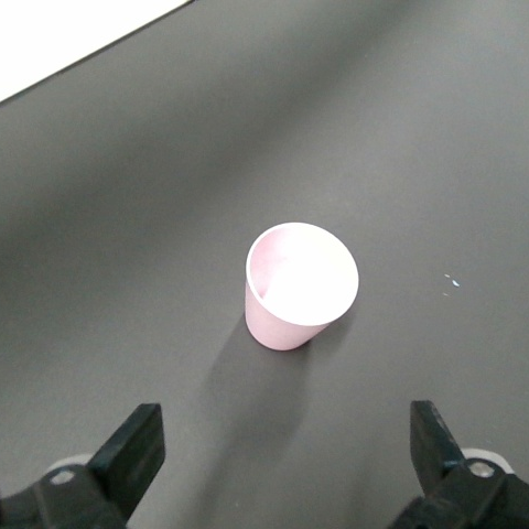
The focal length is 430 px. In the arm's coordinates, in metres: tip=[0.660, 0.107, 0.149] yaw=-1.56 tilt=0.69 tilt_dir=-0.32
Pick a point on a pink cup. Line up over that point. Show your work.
Pink cup: pixel (310, 302)
Spot straight below the gripper: (247, 476)
Offset right in the picture ≈ 0.039 m
Offset up in the picture ≈ 0.124 m
Picture right, in the arm's axes = (cos(yaw), sin(yaw)) = (cos(-1.56), sin(-1.56)) = (0.011, -1.000)
Picture up, in the arm's axes = (-sin(yaw), cos(yaw)) = (1.000, 0.011)
Move = offset right × picture right + offset up × picture up = 0.039 × (0.011, -1.000) + 0.124 × (1.000, 0.011) = (0.124, -0.038) m
Target = tip + move = (0.660, 0.107) + (0.124, -0.038) = (0.784, 0.069) m
Length of the move = √(0.124² + (-0.038)²) = 0.130 m
Lined up before the move (within 0.02 m)? 0.130 ≥ 0.02, so no
